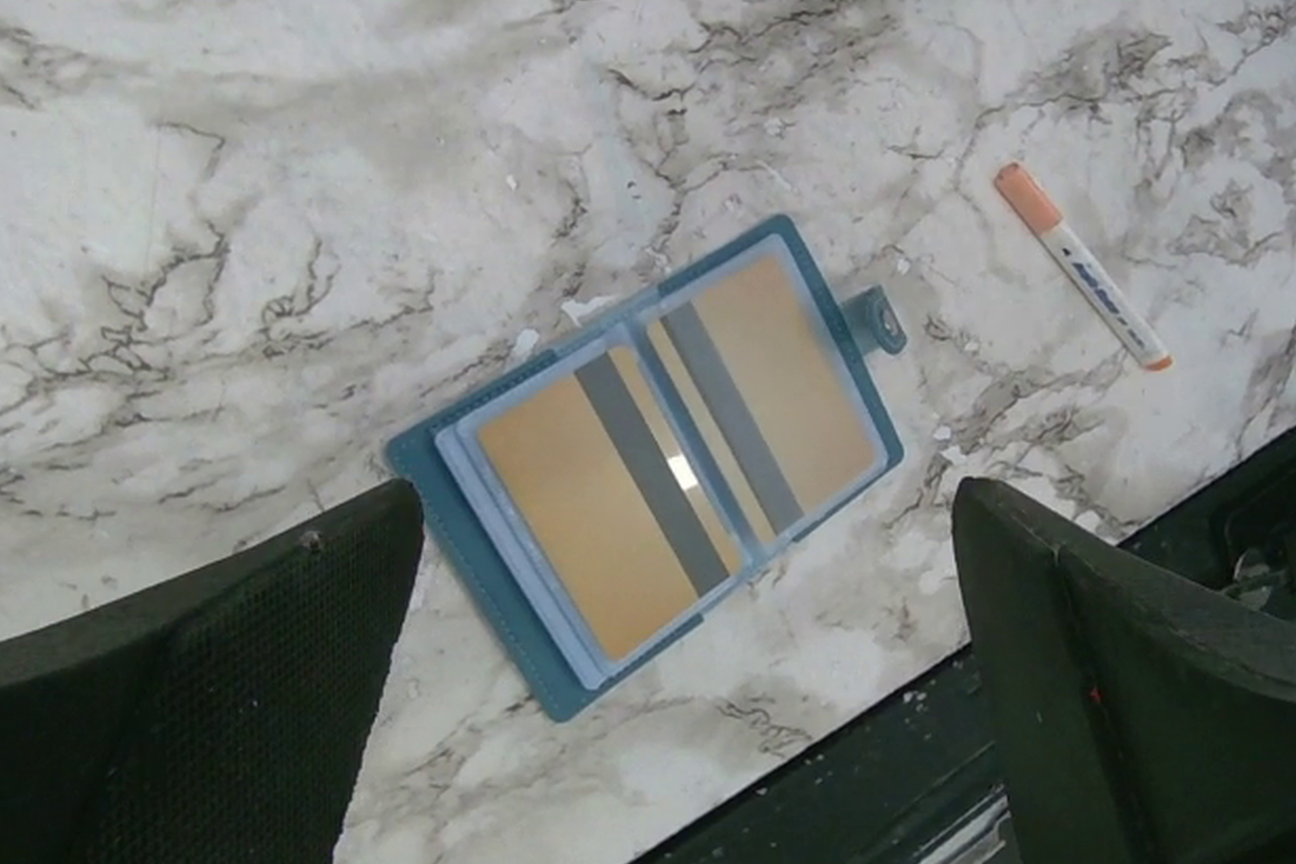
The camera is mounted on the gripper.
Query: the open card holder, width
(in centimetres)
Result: 10.6 cm.
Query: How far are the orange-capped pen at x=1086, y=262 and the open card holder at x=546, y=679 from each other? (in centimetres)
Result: 27.4 cm.
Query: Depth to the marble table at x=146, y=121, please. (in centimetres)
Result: 23.7 cm.
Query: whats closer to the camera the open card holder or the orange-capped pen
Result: The open card holder.
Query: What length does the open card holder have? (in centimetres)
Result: 16.2 cm.
